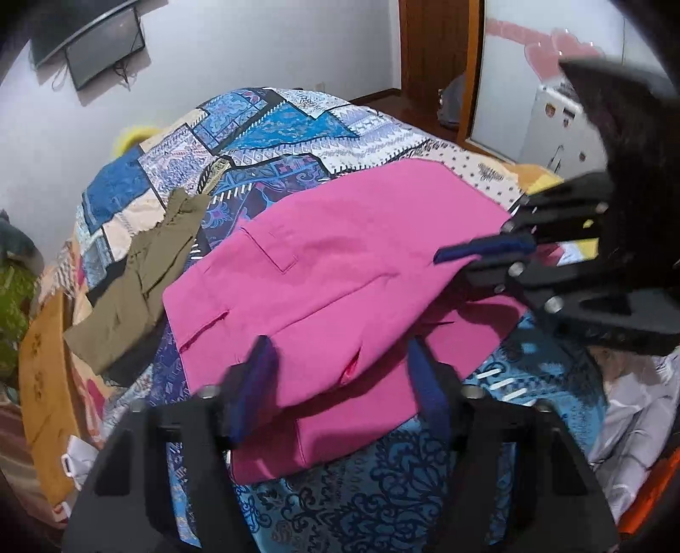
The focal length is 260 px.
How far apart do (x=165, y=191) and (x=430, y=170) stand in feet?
1.88

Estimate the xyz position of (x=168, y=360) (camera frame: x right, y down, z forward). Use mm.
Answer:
(-166, 83, 201)

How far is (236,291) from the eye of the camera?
0.589 feet

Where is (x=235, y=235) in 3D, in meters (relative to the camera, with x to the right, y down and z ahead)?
(-0.091, -0.033, 0.209)

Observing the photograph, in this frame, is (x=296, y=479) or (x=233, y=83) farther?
(x=233, y=83)

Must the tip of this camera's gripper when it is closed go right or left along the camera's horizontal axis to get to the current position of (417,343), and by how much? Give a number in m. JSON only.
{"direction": "right", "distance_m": 0.034}

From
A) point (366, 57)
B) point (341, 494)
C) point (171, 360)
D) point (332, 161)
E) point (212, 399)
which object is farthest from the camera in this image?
point (366, 57)

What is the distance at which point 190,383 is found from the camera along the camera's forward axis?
0.14 m

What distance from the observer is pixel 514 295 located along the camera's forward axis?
0.339 feet

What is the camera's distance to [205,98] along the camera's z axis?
1.09m

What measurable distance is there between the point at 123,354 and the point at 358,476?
0.35m

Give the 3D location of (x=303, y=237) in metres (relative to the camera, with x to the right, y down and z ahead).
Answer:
(-0.028, -0.027, 0.192)

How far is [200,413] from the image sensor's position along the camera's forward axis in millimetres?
63

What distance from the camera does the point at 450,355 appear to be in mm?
131

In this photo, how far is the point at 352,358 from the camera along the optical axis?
0.399ft

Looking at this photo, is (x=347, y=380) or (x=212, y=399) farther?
(x=347, y=380)

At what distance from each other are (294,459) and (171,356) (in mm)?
168

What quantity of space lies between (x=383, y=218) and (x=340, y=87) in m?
2.03

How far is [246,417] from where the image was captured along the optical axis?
0.243 ft

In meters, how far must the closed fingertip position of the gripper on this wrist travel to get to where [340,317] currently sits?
0.02

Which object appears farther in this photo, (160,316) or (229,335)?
(160,316)

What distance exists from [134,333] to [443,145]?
22.74 inches

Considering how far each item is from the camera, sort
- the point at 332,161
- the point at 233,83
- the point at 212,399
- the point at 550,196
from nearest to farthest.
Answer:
the point at 212,399 < the point at 550,196 < the point at 332,161 < the point at 233,83

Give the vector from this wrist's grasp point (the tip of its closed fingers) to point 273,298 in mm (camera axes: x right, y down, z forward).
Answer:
(-44, -19, 37)

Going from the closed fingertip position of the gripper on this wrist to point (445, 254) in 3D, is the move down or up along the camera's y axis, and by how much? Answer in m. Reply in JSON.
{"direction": "up", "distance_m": 0.046}

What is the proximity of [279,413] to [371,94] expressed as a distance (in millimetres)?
2463

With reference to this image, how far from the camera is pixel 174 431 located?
0.06 m
